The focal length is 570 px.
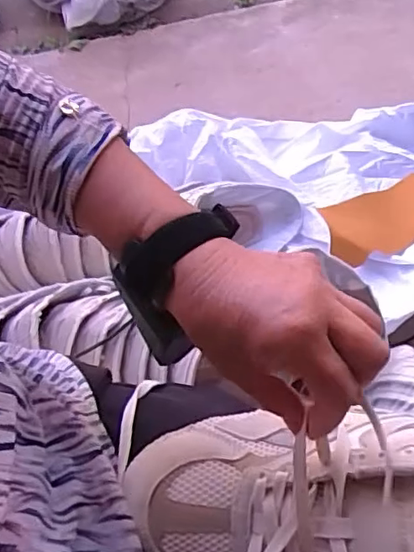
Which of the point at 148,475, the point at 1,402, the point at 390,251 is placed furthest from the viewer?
the point at 390,251

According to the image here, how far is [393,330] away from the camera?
31.00 inches

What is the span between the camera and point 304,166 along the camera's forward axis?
99.8cm

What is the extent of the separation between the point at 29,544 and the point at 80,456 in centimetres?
7.9

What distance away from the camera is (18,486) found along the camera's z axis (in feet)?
1.018

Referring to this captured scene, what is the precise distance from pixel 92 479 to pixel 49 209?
0.169 meters

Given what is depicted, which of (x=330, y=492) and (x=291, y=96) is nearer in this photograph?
(x=330, y=492)

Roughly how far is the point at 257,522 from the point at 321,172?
723 mm

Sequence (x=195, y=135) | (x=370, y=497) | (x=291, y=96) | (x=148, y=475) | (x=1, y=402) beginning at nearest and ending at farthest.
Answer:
(x=1, y=402) → (x=370, y=497) → (x=148, y=475) → (x=195, y=135) → (x=291, y=96)

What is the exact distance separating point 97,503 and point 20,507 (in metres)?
0.073

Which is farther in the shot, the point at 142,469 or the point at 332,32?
the point at 332,32

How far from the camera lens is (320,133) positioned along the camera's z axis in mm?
1030

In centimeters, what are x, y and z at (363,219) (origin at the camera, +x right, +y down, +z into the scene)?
(25.2, -9.1, 89.7)

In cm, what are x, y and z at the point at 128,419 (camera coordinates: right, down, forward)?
(-5.5, 10.0, 42.4)

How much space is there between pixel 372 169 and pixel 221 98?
421mm

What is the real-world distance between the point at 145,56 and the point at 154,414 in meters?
1.085

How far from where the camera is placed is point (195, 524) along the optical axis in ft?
1.160

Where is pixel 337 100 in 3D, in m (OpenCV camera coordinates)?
(0.280, -0.377, 1.171)

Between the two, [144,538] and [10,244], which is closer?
[144,538]

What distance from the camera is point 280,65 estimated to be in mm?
1244

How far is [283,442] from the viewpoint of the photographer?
1.247 ft

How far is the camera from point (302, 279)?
1.003 ft

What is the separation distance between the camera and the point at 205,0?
1421 mm
